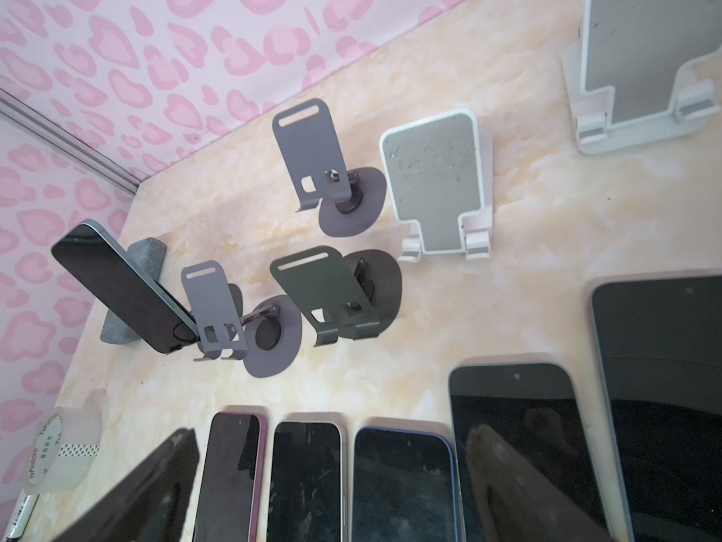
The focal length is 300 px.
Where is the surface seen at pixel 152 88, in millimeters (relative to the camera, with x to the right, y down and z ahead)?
(-376, -307, 508)

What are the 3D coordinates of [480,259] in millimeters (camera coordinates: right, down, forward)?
(93, -8, 252)

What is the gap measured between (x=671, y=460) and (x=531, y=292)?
0.332 feet

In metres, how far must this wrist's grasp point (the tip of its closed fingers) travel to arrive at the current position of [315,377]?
0.19

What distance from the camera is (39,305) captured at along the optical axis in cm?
54.3

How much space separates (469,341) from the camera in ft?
0.77

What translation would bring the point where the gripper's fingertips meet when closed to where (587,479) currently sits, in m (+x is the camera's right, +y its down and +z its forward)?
(0.129, 0.052, 0.080)

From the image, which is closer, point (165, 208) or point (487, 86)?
point (487, 86)

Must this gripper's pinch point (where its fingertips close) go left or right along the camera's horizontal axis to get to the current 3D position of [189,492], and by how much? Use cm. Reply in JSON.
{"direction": "left", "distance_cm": 3.9}

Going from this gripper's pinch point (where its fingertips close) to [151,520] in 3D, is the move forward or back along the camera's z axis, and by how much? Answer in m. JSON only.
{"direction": "back", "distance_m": 0.027}

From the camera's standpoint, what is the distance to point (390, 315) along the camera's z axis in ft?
0.88

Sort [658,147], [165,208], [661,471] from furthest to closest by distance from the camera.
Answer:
[165,208], [658,147], [661,471]

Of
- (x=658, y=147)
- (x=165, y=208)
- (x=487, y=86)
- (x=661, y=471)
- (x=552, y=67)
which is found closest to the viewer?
(x=661, y=471)

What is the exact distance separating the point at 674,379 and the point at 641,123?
15.9 centimetres

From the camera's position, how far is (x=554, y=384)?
0.19 meters

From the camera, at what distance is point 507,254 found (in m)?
0.24

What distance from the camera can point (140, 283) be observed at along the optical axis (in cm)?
26.9

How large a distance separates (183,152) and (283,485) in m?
0.66

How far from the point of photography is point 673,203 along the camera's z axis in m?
0.21

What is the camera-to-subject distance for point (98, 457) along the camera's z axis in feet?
1.24

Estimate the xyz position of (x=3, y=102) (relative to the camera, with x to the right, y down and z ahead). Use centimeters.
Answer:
(-68.2, -30.2, 50.9)

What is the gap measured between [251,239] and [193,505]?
282 millimetres

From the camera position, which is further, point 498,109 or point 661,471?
point 498,109

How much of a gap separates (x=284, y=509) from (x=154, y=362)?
0.934 ft

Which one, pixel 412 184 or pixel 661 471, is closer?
pixel 661 471

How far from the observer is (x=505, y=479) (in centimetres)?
7.9

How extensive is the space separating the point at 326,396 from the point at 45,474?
39.8cm
